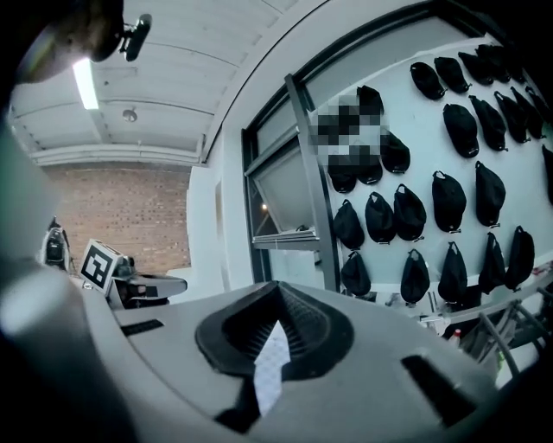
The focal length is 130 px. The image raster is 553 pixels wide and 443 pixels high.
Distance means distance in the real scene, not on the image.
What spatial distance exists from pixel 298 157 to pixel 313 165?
1.151 feet

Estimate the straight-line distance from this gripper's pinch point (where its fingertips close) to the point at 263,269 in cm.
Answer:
143.4

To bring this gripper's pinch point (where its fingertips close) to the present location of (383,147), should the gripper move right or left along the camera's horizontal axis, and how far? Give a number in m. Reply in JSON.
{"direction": "right", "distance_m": 0.504}

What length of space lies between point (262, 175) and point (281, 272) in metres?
1.11

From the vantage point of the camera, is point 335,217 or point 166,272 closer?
point 335,217

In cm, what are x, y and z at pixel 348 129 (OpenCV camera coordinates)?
(40.6, -51.6, 63.1)

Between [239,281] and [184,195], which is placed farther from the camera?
[184,195]

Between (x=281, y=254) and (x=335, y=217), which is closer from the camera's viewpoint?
(x=335, y=217)

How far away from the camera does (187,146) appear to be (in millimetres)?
1894

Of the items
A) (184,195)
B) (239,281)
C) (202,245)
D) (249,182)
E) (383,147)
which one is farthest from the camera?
(184,195)

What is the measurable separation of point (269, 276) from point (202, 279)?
0.73 meters

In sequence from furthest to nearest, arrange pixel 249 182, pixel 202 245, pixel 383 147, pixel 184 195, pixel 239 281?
pixel 184 195 > pixel 249 182 > pixel 239 281 > pixel 202 245 > pixel 383 147

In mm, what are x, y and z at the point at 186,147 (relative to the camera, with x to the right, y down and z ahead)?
(-1704, -1256, 1895)

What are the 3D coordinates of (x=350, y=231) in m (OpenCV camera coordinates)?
(0.355, 0.075, 0.607)

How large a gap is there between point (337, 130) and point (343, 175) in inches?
11.33

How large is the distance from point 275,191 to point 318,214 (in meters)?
0.72

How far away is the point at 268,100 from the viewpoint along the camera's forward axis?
116.7 cm

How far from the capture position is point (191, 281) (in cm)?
107.7

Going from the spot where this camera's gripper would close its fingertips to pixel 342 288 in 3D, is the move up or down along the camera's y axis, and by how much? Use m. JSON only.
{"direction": "down", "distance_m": 0.373}

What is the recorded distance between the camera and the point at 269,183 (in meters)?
1.39

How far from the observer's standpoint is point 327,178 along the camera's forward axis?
74.7 centimetres

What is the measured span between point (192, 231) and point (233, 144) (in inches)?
44.40

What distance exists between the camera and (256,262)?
1.38 meters

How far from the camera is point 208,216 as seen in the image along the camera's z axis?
1.18 meters

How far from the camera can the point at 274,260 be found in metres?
1.46

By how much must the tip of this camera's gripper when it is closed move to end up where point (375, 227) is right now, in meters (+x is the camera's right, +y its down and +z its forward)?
(0.449, 0.000, 0.416)

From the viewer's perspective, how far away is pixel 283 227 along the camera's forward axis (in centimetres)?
139.2
